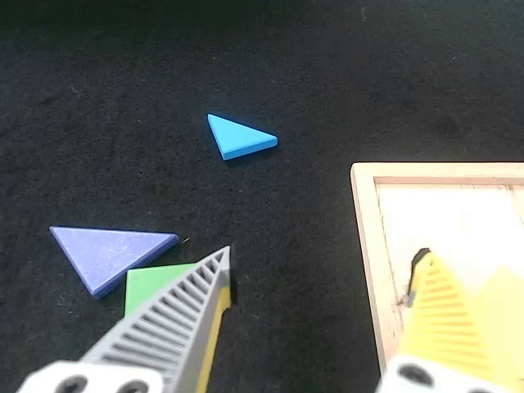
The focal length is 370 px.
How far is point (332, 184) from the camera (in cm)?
21.2
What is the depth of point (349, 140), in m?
0.229
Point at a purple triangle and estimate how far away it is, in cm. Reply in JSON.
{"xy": [110, 252], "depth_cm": 18.1}
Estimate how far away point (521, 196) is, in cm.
20.6
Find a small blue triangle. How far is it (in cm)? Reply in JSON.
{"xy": [240, 139], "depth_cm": 21.9}
